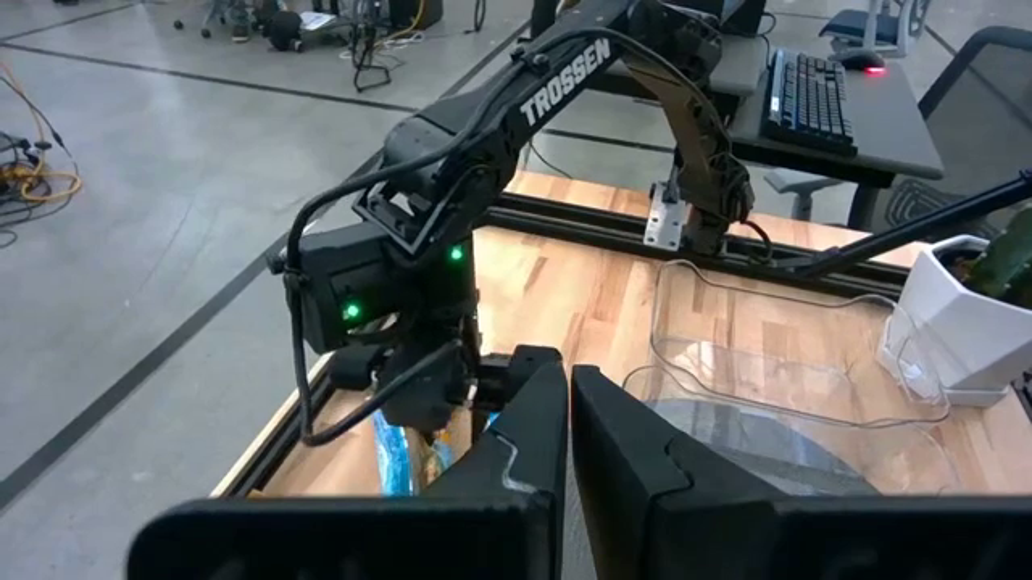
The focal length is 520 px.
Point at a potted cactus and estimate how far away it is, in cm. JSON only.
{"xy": [961, 323], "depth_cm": 51.5}
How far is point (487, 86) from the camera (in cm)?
35.9
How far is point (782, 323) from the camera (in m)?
0.659
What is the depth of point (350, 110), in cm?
307.0
